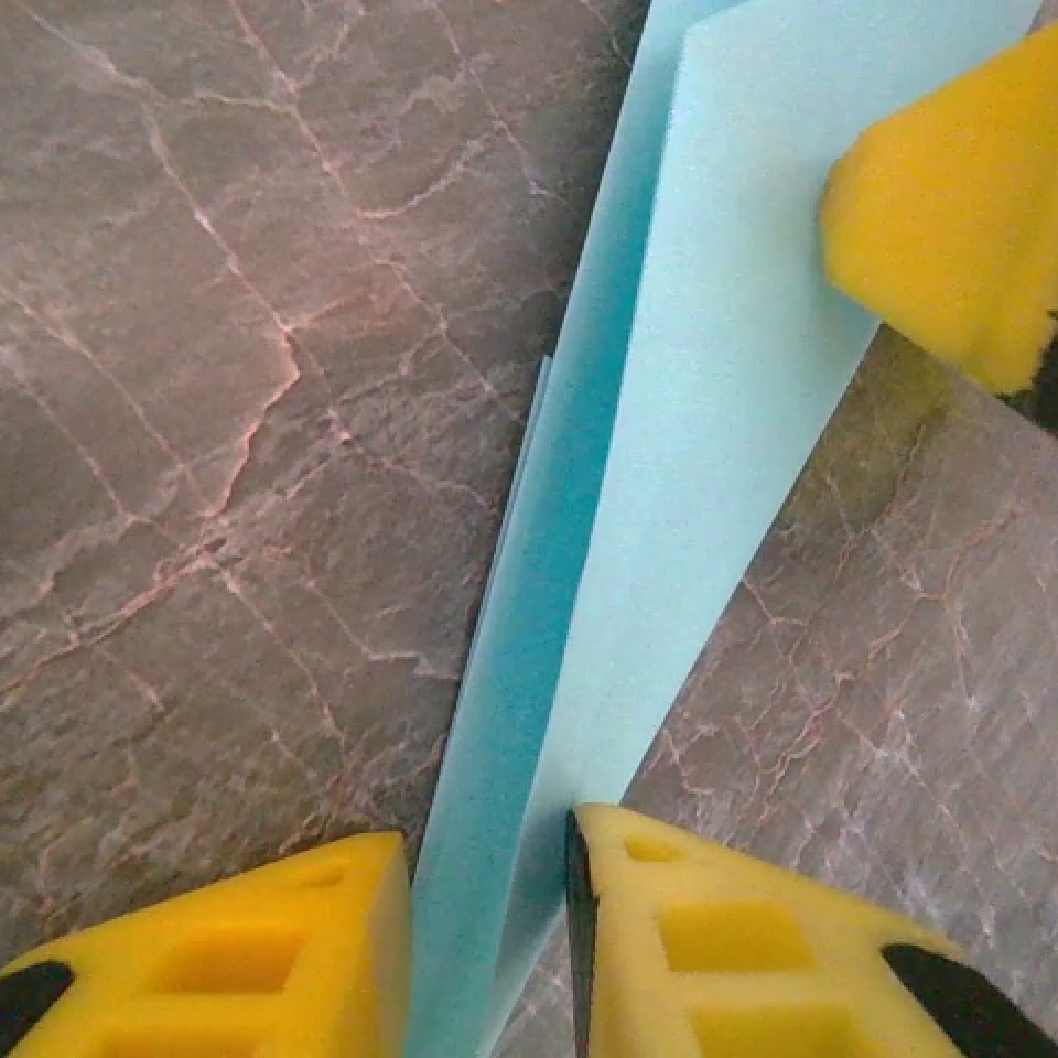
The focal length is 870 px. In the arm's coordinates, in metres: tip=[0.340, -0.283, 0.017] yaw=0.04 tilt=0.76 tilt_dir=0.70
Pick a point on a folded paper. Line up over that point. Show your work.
Folded paper: at (715, 441)
Where the gripper would land: (477, 843)
Error right in the picture: about 0.033 m
Error up in the picture: about 0.046 m
Picture right, in the arm's axes = (cos(yaw), sin(yaw)) = (cos(0.04), sin(0.04)) = (0.999, 0.040)
Picture up, in the arm's axes = (-sin(yaw), cos(yaw)) = (-0.040, 0.999)
Move = error right * picture right + error up * picture up = 0.033 * (0.999, 0.040) + 0.046 * (-0.040, 0.999) = (0.031, 0.047) m
New position = tip + move = (0.340, -0.283) + (0.031, 0.047) = (0.371, -0.236) m
Length of the move = sqrt(0.031^2 + 0.047^2) = 0.056 m
Lined up before moving (within 0.02 m)? 0.056 >= 0.02, so no
